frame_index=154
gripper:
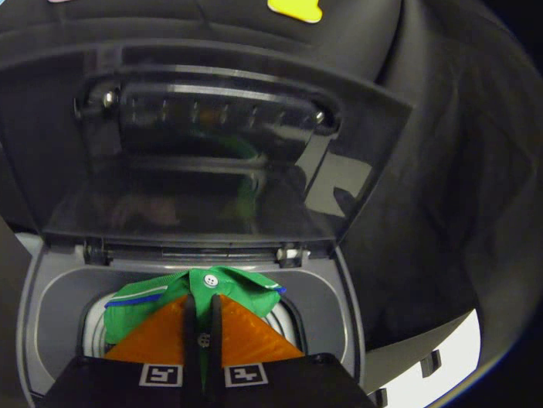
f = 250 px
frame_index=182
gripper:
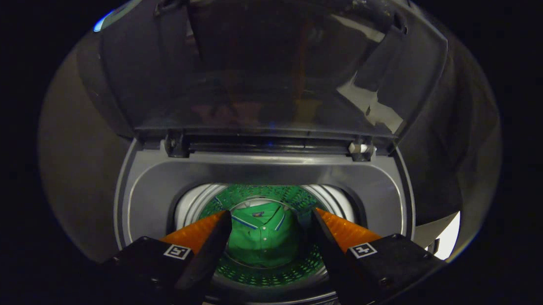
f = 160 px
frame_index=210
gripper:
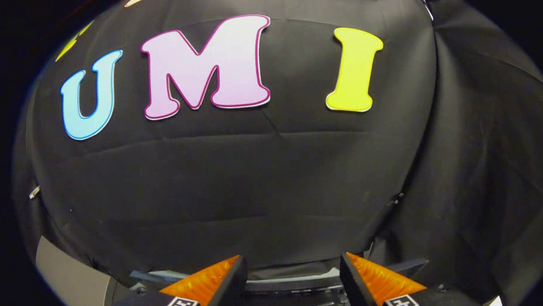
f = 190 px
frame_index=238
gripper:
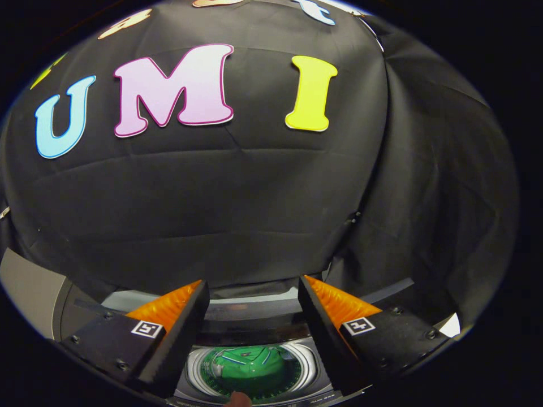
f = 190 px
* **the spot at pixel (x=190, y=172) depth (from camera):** 511 mm
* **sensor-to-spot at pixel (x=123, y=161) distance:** 422 mm
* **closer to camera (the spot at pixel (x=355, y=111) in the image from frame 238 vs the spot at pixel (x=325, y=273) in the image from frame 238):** the spot at pixel (x=355, y=111) in the image from frame 238
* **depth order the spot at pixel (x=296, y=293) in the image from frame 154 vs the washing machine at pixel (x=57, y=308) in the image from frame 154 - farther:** the spot at pixel (x=296, y=293) in the image from frame 154
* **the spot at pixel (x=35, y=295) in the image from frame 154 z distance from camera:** 171 mm
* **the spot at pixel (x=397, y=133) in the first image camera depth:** 230 mm
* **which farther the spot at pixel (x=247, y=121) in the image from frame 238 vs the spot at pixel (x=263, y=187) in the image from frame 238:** the spot at pixel (x=263, y=187) in the image from frame 238
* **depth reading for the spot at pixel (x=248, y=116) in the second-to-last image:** 527 mm
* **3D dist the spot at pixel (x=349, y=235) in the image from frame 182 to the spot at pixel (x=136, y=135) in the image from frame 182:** 282 mm
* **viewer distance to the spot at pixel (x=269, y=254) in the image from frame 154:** 315 mm
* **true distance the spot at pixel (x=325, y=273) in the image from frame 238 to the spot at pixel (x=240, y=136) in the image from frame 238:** 893 mm
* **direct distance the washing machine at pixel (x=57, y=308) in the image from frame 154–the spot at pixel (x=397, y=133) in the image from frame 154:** 436 mm
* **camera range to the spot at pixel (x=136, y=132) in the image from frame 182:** 166 mm
